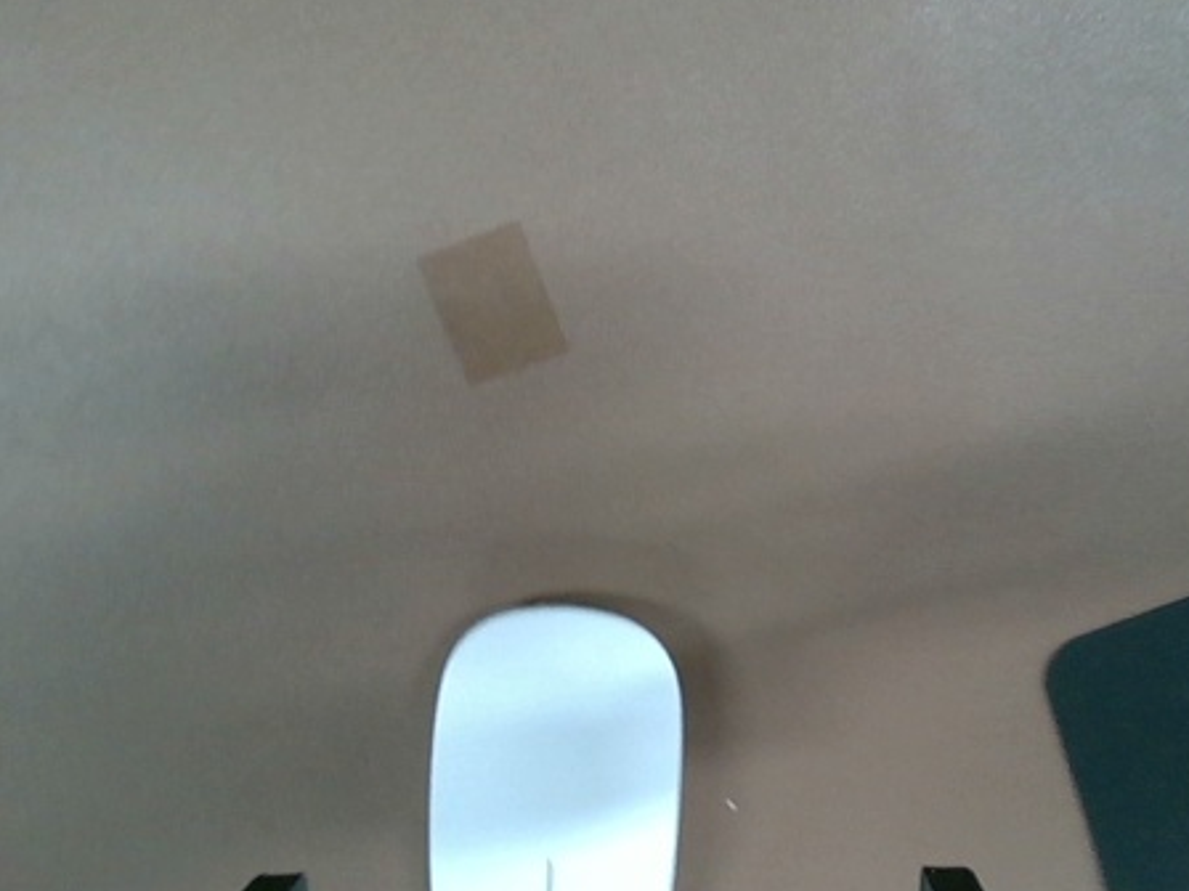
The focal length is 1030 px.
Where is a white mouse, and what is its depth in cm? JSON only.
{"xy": [556, 770], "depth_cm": 24.3}
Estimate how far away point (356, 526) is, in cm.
24.2
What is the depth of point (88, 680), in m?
0.252
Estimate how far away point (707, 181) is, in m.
0.221
